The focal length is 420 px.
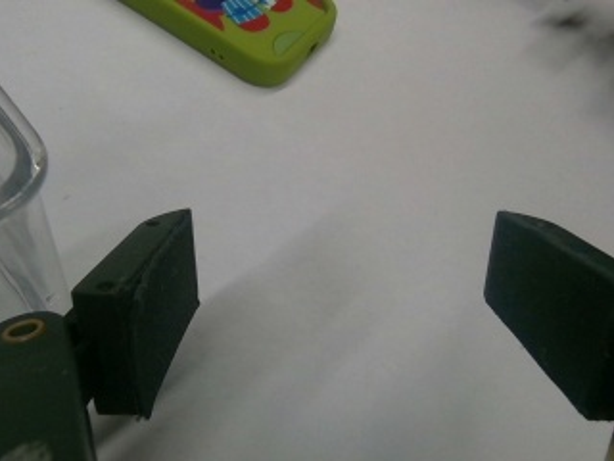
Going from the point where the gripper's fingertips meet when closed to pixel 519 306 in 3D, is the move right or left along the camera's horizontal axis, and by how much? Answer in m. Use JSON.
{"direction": "right", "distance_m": 0.036}

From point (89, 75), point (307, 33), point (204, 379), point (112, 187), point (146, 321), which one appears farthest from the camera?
point (307, 33)

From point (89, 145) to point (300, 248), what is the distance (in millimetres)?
83

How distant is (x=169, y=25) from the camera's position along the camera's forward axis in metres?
0.183

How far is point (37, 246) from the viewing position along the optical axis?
0.119 meters

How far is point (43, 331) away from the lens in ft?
0.200

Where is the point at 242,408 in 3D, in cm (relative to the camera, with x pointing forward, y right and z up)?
(11.6, -1.8, -5.0)

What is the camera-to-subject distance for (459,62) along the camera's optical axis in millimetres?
257

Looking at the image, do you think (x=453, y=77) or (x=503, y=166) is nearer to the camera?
(x=503, y=166)

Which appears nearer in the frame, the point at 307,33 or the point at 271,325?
the point at 271,325

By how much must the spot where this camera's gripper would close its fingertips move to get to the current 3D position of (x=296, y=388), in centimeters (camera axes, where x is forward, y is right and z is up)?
(1.2, -1.1, -4.1)

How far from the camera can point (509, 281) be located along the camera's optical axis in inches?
3.53

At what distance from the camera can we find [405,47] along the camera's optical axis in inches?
9.71

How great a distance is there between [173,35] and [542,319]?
181mm

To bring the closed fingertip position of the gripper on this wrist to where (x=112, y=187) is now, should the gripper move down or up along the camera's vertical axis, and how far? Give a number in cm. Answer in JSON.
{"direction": "up", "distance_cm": 2.1}

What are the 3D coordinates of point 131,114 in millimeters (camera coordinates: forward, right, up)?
(155, -67, 44)

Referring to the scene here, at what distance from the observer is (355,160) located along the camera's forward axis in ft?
0.600

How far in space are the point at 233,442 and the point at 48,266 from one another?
7.2 centimetres

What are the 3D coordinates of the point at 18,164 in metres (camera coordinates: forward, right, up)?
(0.130, -0.093, 0.021)

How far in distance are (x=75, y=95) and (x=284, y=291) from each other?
0.349 ft

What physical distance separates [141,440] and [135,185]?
0.262 ft

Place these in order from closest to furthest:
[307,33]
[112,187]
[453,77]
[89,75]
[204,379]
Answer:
1. [204,379]
2. [112,187]
3. [89,75]
4. [307,33]
5. [453,77]

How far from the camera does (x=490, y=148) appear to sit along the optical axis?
22.2 centimetres

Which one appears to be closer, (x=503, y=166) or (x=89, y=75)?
(x=89, y=75)

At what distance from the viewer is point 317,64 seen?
20.9 centimetres

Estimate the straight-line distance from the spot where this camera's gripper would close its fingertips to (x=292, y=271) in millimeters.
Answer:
35

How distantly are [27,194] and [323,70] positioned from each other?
0.471 feet
